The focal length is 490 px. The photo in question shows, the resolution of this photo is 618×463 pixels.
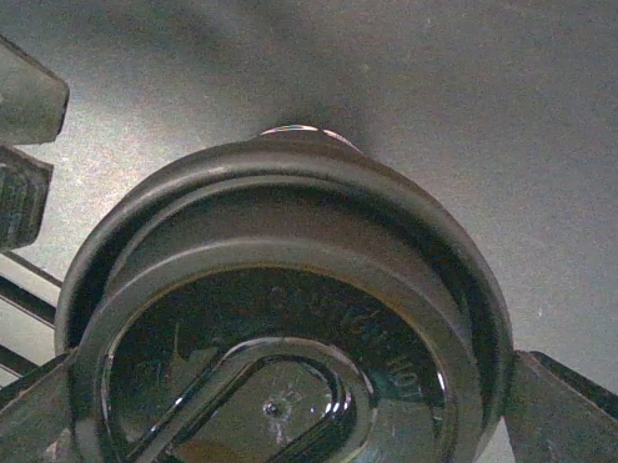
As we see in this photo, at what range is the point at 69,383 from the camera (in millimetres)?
88

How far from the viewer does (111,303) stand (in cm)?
8.0

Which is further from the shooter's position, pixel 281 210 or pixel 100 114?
pixel 100 114

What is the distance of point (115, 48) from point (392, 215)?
0.487ft

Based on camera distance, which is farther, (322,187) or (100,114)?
(100,114)

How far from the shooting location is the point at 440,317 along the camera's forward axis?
0.082 m

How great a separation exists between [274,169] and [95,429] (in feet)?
0.188

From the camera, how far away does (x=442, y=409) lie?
3.56 inches

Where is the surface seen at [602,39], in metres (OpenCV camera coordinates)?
(0.116, -0.076, 0.194)

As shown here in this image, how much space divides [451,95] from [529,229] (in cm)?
6.7

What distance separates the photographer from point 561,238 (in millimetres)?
214

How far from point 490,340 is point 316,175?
0.048m

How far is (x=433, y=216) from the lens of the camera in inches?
3.61

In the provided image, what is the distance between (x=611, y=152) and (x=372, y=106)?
10.2cm

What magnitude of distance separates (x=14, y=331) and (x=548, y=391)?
21.4cm

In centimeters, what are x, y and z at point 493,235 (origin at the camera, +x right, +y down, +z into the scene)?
(7.9, 0.1, 21.2)

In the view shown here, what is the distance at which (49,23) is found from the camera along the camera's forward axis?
0.597 feet

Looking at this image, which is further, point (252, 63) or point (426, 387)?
point (252, 63)

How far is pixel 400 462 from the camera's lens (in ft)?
0.309

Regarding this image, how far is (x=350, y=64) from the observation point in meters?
0.192

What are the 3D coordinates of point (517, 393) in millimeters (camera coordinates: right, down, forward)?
(41, 32, 99)
